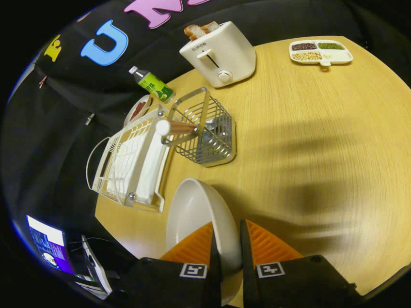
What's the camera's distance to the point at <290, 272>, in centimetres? 4.7
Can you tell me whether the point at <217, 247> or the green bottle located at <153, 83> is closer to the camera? point at <217, 247>
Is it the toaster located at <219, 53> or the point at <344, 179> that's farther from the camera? toaster located at <219, 53>
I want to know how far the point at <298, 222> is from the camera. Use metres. 0.144
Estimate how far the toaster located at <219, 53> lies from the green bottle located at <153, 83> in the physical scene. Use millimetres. 291
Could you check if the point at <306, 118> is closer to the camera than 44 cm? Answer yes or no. Yes
